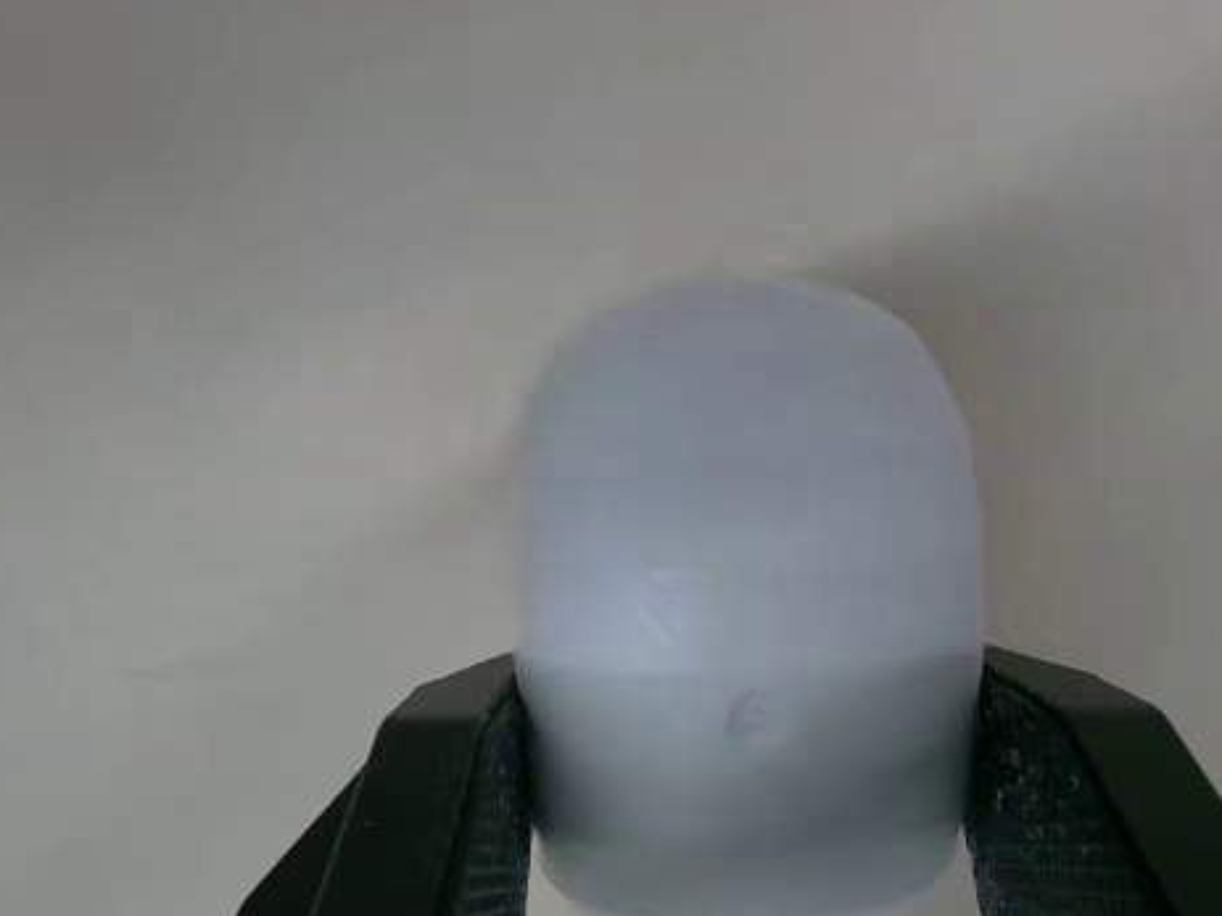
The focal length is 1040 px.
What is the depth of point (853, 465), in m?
0.08
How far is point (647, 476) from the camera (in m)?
0.08
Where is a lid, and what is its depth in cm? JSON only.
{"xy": [748, 566], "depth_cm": 7.8}
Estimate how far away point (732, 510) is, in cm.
7.8
